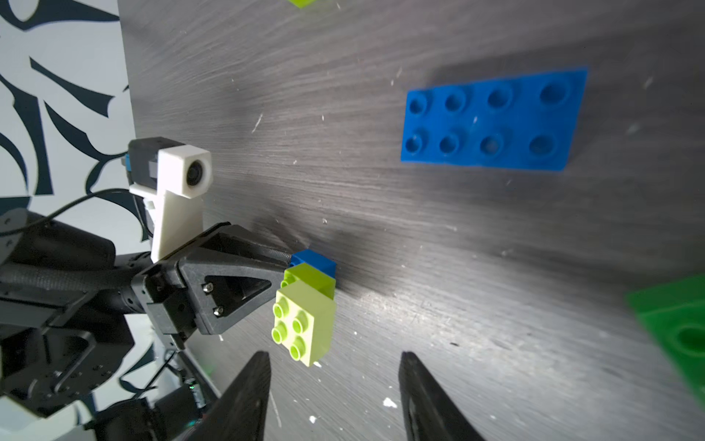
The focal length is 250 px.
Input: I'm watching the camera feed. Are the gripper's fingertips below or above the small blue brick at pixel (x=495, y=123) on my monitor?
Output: In the camera image, the gripper's fingertips are below the small blue brick at pixel (x=495, y=123).
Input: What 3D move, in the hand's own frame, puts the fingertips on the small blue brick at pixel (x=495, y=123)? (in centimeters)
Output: Go 6.1 cm right, 7.7 cm up and 4.4 cm forward.
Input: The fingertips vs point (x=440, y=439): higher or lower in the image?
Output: The fingertips are higher in the image.
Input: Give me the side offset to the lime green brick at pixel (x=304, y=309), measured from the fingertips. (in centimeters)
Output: Should be 2.1 cm left.
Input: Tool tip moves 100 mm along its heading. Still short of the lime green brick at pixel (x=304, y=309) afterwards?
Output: No
